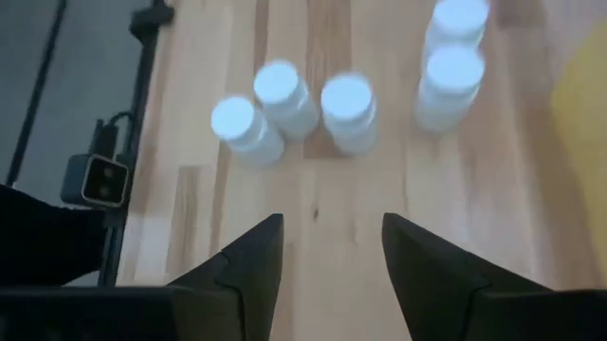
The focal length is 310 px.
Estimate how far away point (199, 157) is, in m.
0.312
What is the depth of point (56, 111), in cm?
146.0
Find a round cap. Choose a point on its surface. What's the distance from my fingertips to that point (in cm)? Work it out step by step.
Where the fingertips would meet: at (336, 224), depth ~ 10.9 cm
Round cap: at (277, 79), depth ~ 23.1 cm
Forward = object depth - fingertip depth = 23.1 - 10.9 = 12.2 cm
Right of the fingertips ~ -3.2 cm
Down from the fingertips ~ -8.9 cm
Total distance = sqrt(forward**2 + right**2 + down**2) = sqrt(12.2**2 + (-3.2)**2 + (-8.9)**2) = 15.4 cm
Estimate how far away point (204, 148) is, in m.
0.314
